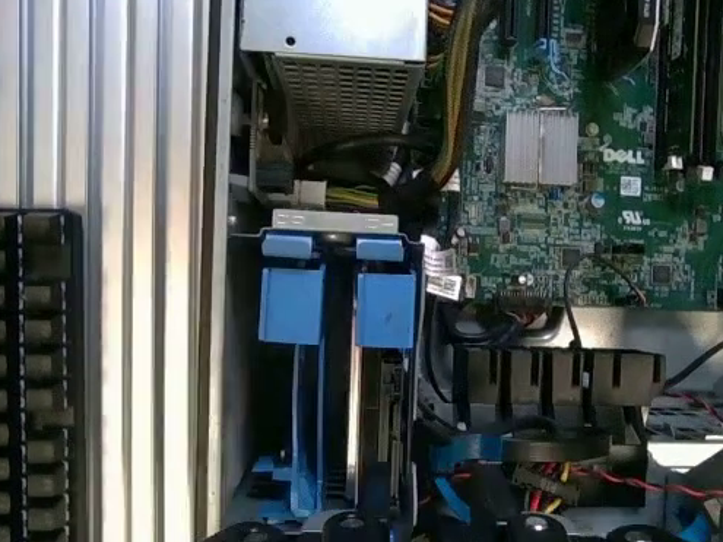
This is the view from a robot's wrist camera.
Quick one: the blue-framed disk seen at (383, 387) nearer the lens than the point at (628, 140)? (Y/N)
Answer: Y.
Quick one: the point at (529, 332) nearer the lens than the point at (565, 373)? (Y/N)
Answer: N.
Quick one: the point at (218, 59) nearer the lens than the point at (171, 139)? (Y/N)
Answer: Y.
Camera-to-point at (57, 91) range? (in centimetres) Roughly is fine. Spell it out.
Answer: Thirty-seven centimetres.
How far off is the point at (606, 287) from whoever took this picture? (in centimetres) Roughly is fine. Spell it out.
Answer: Thirty-five centimetres.
